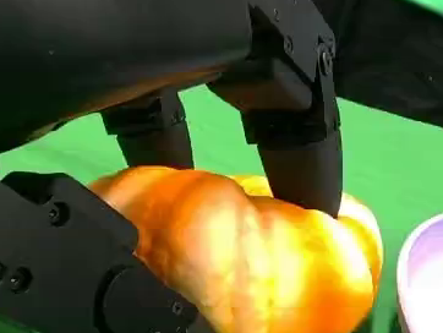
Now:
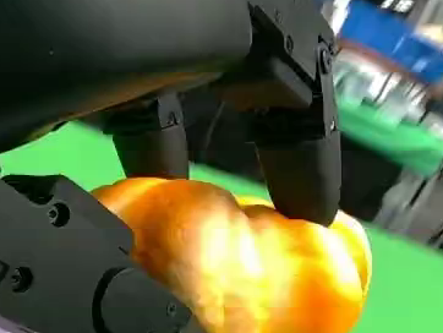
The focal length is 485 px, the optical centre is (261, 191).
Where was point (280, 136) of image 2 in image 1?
moved
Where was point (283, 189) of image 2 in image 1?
moved
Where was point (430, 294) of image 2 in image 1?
out of view
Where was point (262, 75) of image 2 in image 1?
on the gripper
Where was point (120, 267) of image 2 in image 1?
on the gripper
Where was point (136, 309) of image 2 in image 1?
on the gripper
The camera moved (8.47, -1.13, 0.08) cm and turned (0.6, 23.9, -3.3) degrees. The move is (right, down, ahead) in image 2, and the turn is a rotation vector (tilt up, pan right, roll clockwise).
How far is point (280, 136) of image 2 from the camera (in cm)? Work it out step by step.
Same point in image 1: it moved, so can't triangulate
Depth ~ 14.0 cm
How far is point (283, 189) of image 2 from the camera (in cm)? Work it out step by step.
Same point in image 1: it moved, so can't triangulate
Depth ~ 14.5 cm
